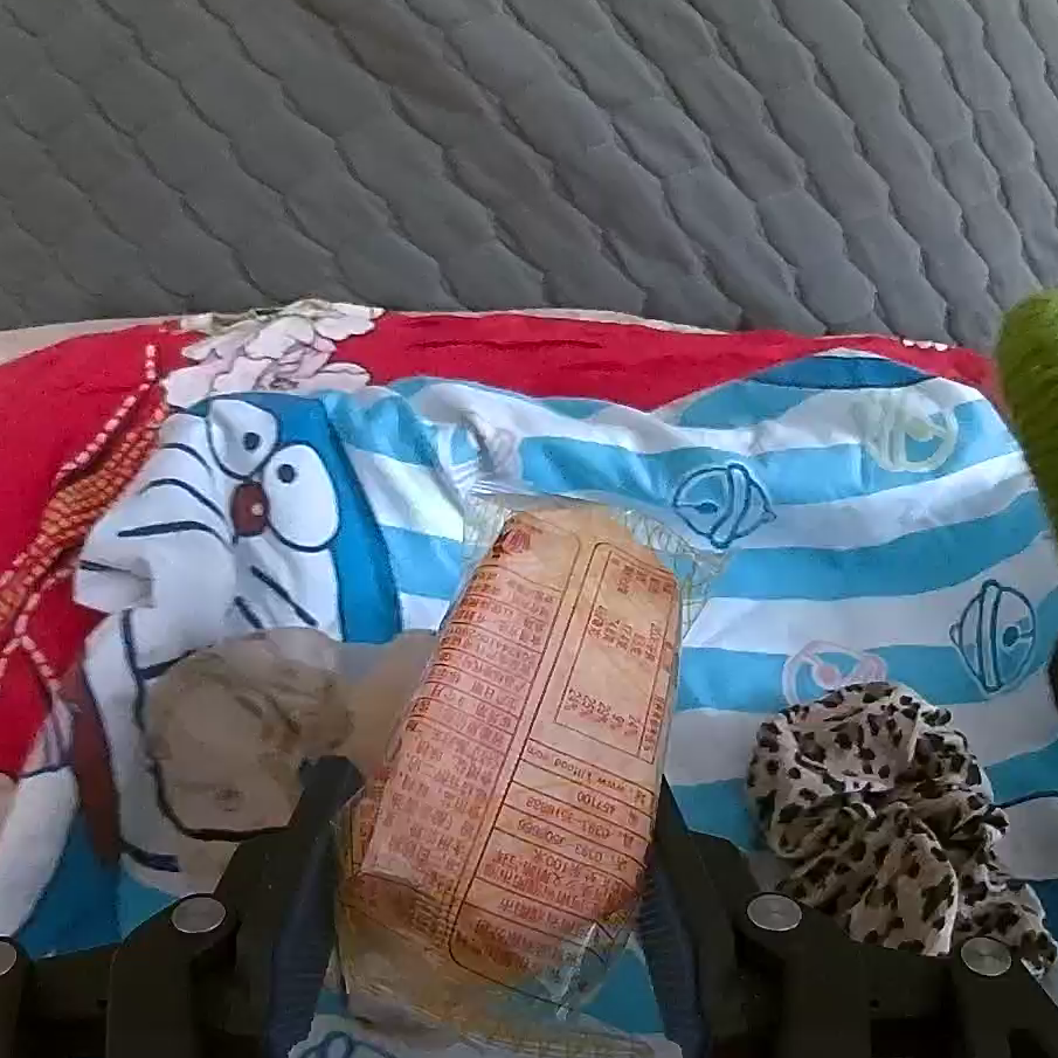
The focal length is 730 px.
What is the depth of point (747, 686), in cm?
21.5
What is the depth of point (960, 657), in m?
0.214
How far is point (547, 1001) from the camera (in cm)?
9.1
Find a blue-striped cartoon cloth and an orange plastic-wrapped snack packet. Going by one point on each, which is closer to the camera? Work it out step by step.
Blue-striped cartoon cloth: pixel (834, 537), depth ≈ 23.6 cm
Orange plastic-wrapped snack packet: pixel (530, 759), depth ≈ 10.3 cm
Comparison: 10.3 < 23.6
Answer: orange plastic-wrapped snack packet
